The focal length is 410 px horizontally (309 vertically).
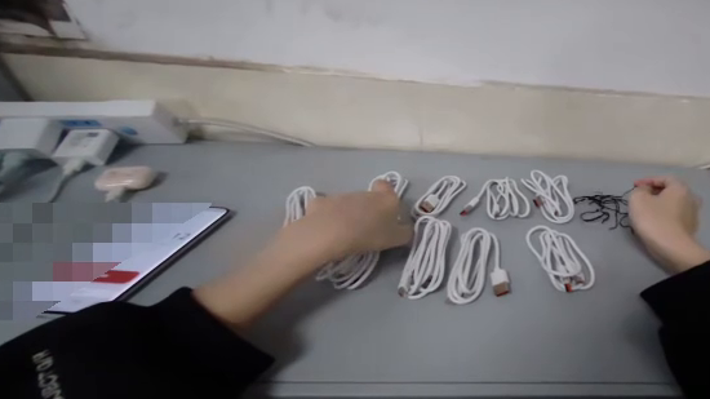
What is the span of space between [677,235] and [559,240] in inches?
4.02

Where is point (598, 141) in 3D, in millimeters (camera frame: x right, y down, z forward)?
(322, -106, 484)

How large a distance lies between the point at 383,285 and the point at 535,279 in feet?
0.404

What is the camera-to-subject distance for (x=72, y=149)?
22.95 inches

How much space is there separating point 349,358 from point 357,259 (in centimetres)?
9.8

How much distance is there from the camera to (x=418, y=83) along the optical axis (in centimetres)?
51.3

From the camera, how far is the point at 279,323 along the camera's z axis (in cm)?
28.5

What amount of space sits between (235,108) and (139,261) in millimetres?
287

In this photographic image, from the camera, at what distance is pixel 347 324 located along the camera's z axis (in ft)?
1.015

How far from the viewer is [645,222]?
0.941 ft

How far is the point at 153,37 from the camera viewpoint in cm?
56.8

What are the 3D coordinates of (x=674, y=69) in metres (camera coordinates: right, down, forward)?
(0.377, -0.214, 0.395)

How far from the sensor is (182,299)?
293 mm

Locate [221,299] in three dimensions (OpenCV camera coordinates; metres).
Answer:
(-0.069, 0.074, 0.277)

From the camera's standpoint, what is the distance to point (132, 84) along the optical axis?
2.012 feet

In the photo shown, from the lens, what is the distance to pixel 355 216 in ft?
1.002
